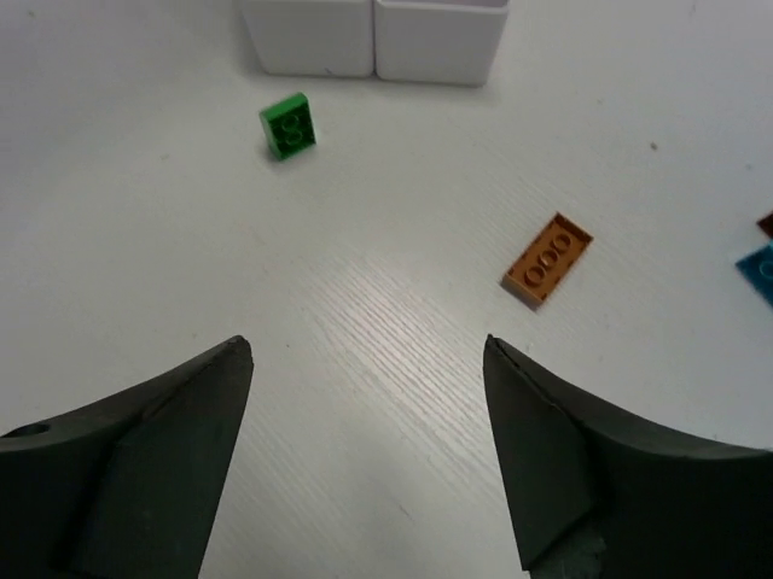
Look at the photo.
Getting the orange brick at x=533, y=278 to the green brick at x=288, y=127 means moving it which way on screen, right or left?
left
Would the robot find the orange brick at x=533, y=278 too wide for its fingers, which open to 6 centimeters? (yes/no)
no
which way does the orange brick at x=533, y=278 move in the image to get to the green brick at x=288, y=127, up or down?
up
